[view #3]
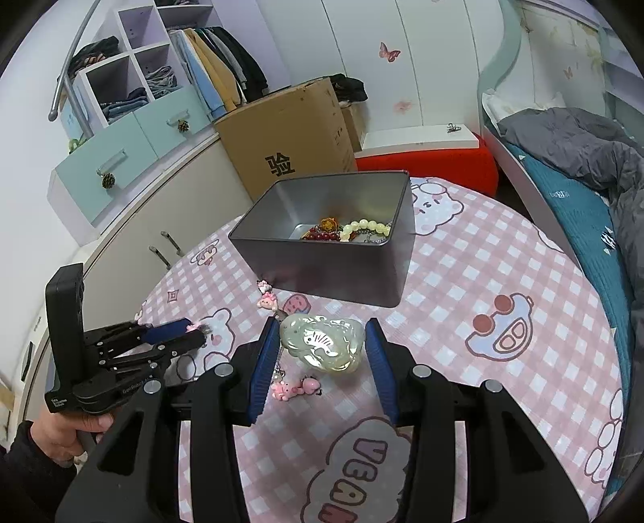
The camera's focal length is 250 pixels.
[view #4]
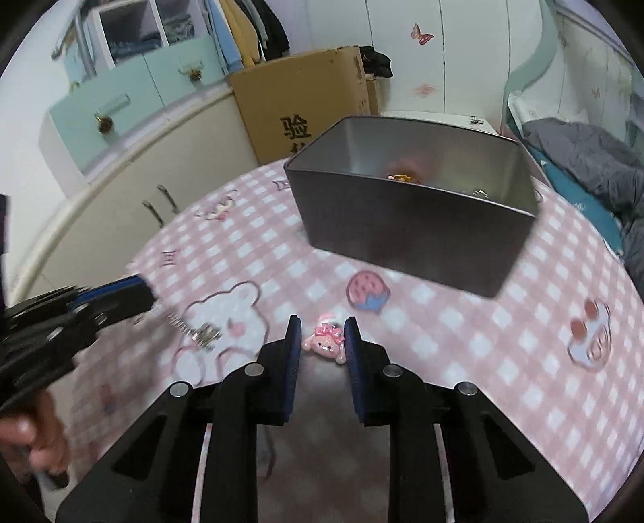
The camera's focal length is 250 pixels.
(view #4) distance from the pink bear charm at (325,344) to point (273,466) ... 7.5 centimeters
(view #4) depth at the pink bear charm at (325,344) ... 12.9 centimeters
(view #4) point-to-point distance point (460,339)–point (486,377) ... 2.8 centimeters
